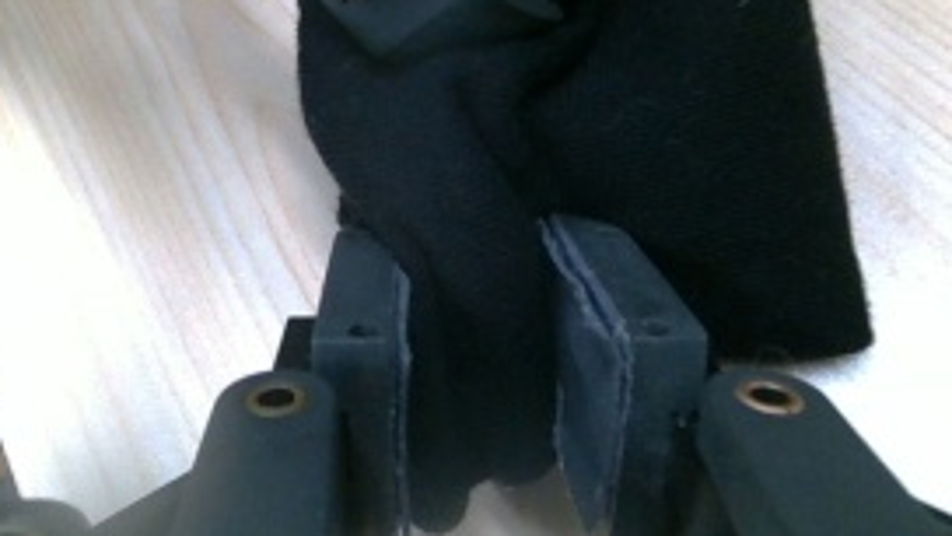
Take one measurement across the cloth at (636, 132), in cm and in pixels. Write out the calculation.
Real span ≈ 6.2 cm
Edge pixels: (342, 186), (824, 99)
Apparent span = √((824 - 342)² + (186 - 99)²) = 490 px
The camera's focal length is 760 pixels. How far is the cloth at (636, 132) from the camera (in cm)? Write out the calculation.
Distance = focal length × real span / apparent span = 760 × 6.2 / 490 = 9.6 cm
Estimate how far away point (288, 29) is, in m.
0.151
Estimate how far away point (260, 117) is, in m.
0.144
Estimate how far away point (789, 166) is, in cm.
9.4
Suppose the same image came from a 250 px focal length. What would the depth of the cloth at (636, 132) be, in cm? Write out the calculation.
Distance = focal length × real span / apparent span = 250 × 6.2 / 490 = 3.2 cm
